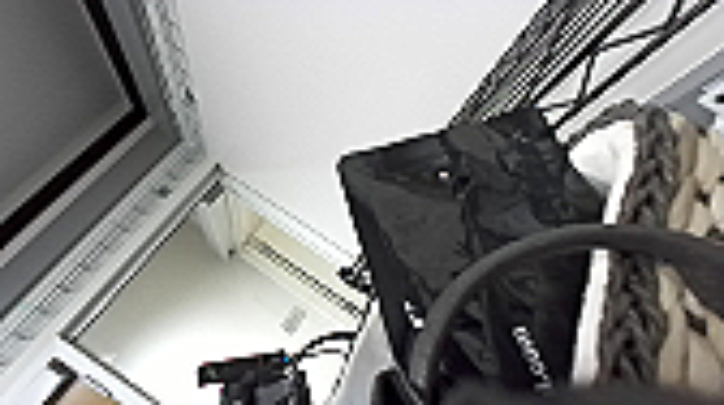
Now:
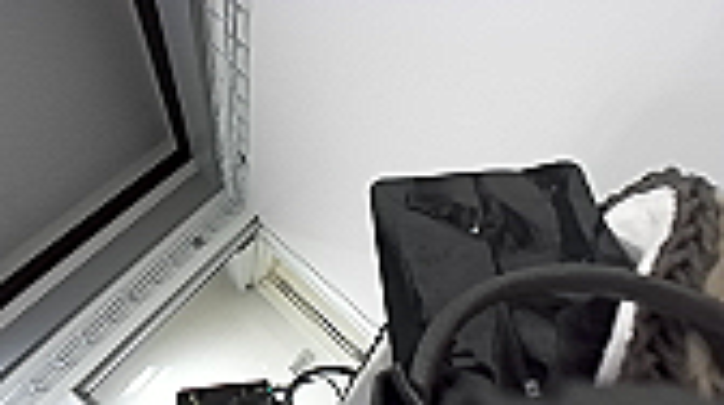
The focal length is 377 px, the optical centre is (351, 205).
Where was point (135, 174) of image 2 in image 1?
[93, 136]
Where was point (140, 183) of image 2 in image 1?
[97, 144]
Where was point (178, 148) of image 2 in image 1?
[132, 108]
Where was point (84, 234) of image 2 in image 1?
[50, 196]
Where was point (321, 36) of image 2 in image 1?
out of view
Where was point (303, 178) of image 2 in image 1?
[246, 99]
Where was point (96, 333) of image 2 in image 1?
[75, 282]
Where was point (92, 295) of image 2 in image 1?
[66, 248]
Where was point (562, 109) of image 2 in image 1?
out of view
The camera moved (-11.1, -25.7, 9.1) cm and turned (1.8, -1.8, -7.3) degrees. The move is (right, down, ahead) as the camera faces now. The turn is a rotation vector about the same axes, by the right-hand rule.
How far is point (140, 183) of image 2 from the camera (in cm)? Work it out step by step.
In image 1: (97, 144)
Lens distortion: small
With the camera's turn undone = (97, 144) rotated by (-1.8, 1.8, 7.3) degrees = (124, 127)
Shift in y = 127 - 183 = -56 px
Pixels from centre = 127 - 205 = -78 px
Depth = (focal length * move down - pixels from centre * move ahead) / shift = (377 * (-25.7) - (-78) * 9.1) / (-56) = (-9688.9 - (-709.8)) / (-56) = -8979.1 / (-56) = 160.3 cm
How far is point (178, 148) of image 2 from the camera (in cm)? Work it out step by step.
In image 1: (132, 108)
Lens distortion: small
With the camera's turn undone = (132, 108) rotated by (-1.8, 1.8, 7.3) degrees = (162, 96)
Shift in y = 96 - 148 = -52 px
Pixels from centre = 96 - 205 = -109 px
Depth = (focal length * move down - pixels from centre * move ahead) / shift = (377 * (-25.7) - (-109) * 9.1) / (-52) = (-9688.9 - (-991.9)) / (-52) = -8697 / (-52) = 167.2 cm
